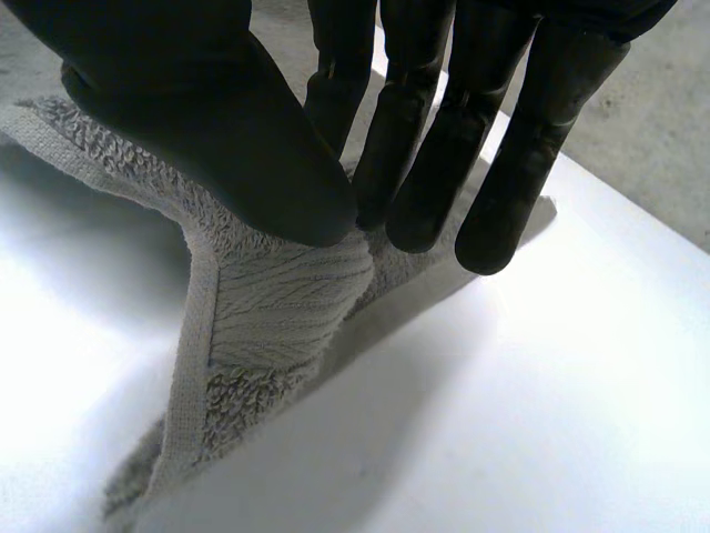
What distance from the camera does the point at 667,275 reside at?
447 millimetres

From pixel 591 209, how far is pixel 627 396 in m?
0.238

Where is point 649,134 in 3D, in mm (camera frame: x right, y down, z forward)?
(363, -155, 526)

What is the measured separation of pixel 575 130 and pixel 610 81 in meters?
0.067

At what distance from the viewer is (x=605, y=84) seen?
53.8 cm

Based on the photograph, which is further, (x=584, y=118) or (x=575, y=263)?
(x=584, y=118)

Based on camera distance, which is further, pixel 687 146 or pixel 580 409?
pixel 687 146

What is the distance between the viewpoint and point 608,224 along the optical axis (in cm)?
47.8

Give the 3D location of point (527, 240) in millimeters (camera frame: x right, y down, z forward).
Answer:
(164, -21, 406)

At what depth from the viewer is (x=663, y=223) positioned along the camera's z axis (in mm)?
543

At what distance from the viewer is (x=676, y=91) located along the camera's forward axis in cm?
49.8

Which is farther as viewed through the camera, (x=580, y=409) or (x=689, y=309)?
(x=689, y=309)

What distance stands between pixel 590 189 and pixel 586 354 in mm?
267

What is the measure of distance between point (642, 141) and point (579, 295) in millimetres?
283

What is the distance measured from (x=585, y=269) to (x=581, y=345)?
0.306 ft

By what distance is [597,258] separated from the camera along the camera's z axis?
424 millimetres

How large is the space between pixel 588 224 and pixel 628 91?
0.652ft

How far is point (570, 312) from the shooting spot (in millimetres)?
364

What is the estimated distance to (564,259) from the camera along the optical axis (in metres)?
0.404

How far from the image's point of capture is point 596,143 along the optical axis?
56.4 centimetres

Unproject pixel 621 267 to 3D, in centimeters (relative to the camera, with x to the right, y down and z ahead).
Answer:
(26.7, 0.4, 42.8)
